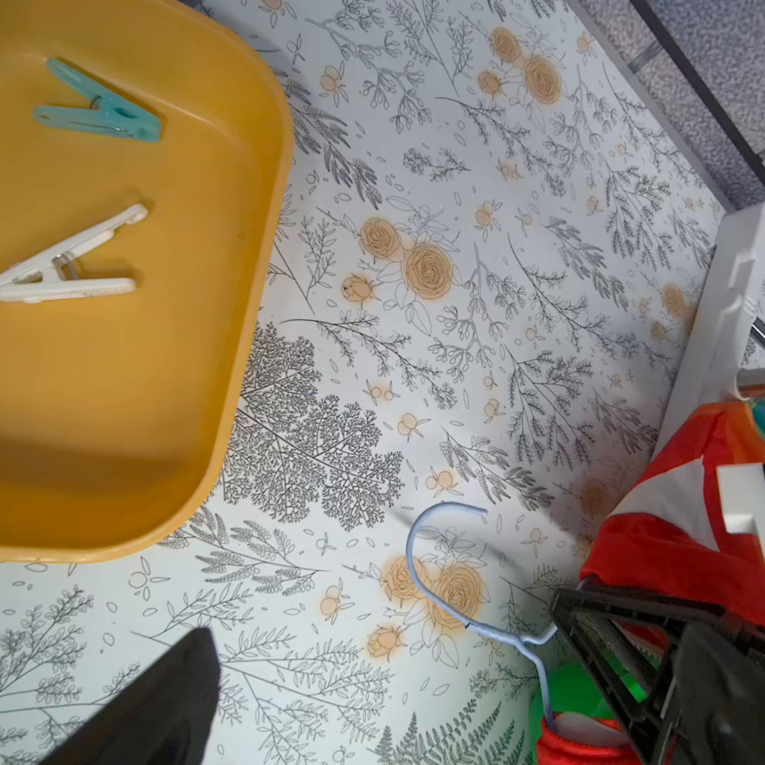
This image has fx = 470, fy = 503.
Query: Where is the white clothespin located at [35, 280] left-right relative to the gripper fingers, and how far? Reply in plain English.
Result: Compared with the fingertips, the white clothespin located at [35, 280] sits off to the side by 20.9 centimetres to the left.
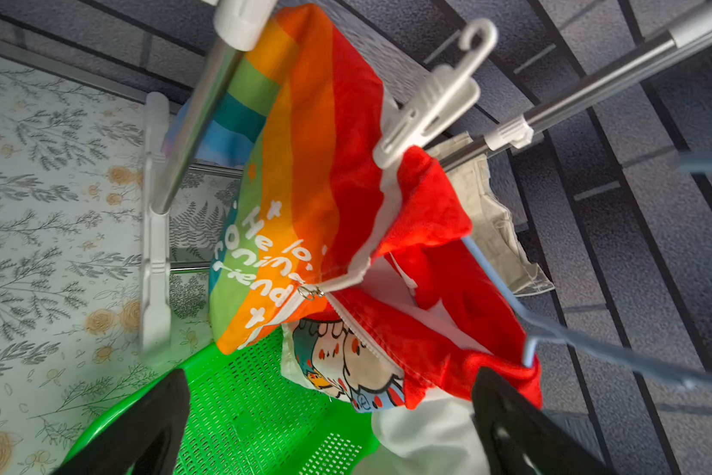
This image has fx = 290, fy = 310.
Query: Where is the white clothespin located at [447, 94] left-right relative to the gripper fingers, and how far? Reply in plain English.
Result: Compared with the fingertips, the white clothespin located at [447, 94] sits off to the side by 5.4 centimetres to the right.
